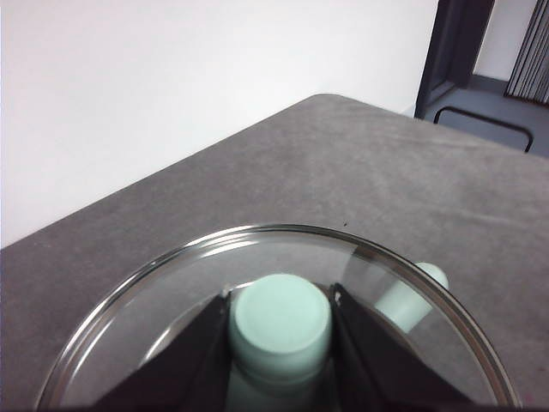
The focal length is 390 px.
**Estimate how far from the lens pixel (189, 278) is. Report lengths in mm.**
177 mm

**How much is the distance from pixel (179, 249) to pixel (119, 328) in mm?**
42 mm

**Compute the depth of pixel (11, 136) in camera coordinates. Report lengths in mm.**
430 mm

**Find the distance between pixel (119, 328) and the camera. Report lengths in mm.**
157 mm

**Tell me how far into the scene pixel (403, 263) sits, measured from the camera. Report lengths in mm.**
178 mm

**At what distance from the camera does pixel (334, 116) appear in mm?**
777 mm

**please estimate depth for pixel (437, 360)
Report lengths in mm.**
149 mm

